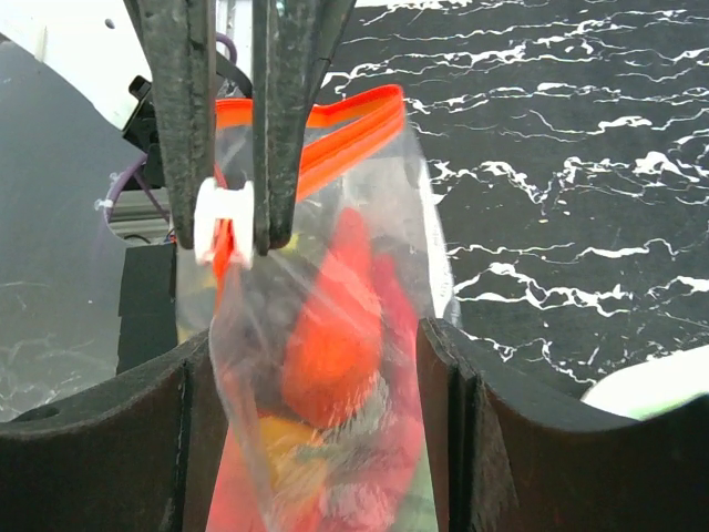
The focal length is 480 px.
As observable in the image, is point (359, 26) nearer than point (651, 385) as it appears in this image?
No

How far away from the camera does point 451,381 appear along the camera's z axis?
0.328ft

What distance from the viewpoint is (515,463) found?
2.50 inches

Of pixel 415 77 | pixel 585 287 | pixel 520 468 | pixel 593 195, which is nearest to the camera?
pixel 520 468

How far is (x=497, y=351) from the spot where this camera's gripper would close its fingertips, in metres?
0.26

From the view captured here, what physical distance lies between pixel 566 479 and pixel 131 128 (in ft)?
1.11

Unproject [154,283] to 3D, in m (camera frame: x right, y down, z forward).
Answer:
(-0.168, 0.015, 0.401)

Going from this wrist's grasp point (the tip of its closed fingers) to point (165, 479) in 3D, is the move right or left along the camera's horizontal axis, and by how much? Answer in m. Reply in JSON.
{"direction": "left", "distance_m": 0.026}

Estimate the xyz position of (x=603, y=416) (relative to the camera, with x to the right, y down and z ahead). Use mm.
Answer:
(37, 22, 71)

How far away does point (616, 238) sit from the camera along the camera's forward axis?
1.360 feet

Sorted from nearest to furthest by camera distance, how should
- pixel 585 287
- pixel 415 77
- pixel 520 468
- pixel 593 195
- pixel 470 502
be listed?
pixel 520 468, pixel 470 502, pixel 585 287, pixel 593 195, pixel 415 77

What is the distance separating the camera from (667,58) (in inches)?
20.15

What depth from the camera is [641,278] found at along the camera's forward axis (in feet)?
1.30

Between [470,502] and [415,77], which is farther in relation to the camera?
[415,77]

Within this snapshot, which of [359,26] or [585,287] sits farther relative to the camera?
[359,26]

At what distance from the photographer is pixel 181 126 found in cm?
7.5

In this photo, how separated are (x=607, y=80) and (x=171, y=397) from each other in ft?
1.81

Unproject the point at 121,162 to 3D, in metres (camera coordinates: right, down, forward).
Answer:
(-0.226, -0.100, 0.464)

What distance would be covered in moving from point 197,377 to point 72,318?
351 millimetres

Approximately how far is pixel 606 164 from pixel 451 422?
0.43 metres

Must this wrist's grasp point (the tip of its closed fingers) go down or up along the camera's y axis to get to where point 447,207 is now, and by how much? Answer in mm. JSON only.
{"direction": "up", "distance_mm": 71}

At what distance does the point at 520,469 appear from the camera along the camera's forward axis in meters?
0.06

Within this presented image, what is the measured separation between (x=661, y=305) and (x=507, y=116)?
8.86 inches

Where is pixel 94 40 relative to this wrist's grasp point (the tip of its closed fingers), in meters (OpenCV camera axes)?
(-0.146, -0.152, 0.134)

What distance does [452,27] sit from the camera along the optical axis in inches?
21.30

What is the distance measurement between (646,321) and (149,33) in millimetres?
414

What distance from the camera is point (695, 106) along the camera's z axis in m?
0.48
